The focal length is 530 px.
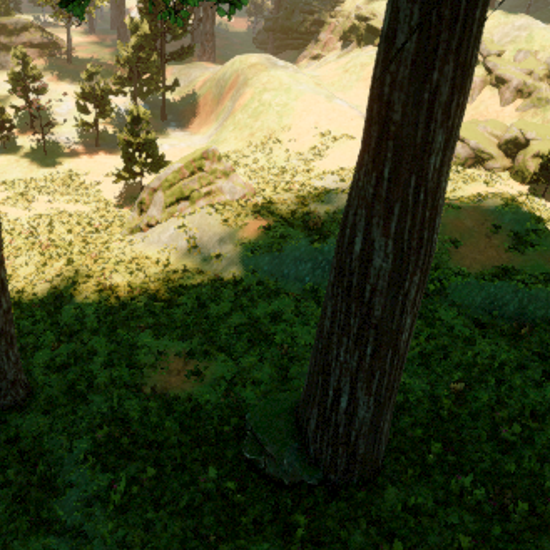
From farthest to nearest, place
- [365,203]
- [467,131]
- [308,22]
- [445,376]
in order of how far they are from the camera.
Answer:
[308,22] → [467,131] → [445,376] → [365,203]

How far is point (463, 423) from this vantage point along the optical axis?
44.3ft

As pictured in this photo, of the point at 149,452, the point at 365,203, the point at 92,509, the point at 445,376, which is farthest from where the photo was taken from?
the point at 445,376

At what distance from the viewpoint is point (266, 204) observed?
81.6 feet

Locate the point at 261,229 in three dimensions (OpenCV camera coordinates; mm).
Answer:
(-651, -1875, 22073)

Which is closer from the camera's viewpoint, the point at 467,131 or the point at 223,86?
the point at 467,131

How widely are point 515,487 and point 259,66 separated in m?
38.3

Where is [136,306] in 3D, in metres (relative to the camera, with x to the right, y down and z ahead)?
(-5.06, 1.13, 18.81)

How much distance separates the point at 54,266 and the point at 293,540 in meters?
16.8

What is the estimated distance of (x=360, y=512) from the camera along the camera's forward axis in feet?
36.5

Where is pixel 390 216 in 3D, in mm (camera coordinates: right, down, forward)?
(1773, -934, 8729)

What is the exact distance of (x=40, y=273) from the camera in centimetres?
2227

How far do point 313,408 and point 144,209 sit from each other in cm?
1745

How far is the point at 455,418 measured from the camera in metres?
13.5

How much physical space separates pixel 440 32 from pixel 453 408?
9.24 meters

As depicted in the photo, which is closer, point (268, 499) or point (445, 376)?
point (268, 499)

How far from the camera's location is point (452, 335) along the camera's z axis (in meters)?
16.3

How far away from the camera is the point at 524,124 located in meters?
36.6

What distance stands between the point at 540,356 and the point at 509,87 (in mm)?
30336

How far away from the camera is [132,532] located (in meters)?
10.4

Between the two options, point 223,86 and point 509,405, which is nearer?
point 509,405

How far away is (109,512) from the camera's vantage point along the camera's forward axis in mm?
10818

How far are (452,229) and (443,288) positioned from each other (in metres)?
3.08
